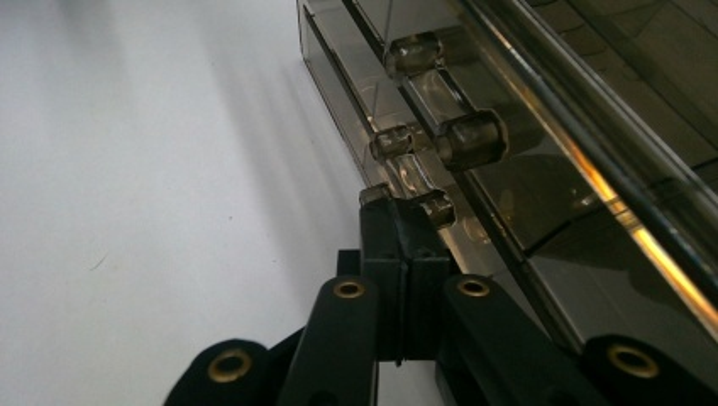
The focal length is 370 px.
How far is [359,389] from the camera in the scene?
0.158ft

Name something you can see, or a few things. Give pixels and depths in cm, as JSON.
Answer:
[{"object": "lowest handle", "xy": [441, 210], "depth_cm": 8.7}]

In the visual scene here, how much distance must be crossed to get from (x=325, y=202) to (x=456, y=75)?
0.10 m

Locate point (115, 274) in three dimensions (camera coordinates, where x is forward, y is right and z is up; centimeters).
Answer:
(14.4, -9.6, -2.9)

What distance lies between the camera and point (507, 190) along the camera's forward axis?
79 mm

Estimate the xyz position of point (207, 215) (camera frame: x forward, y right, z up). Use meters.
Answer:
(0.158, -0.065, -0.006)

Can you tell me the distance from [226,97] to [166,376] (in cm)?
13.1

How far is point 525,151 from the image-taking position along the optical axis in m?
0.07

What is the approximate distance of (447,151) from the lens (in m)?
0.07

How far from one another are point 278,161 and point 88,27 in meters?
0.14

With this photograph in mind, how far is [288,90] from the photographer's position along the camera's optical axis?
0.637ft

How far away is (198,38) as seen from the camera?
0.684 feet

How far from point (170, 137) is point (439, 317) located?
0.515ft

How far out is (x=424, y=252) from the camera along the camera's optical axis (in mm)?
75

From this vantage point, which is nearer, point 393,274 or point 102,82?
point 393,274

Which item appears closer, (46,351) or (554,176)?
(554,176)

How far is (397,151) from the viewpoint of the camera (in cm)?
9.5

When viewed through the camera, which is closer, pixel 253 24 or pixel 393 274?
pixel 393 274
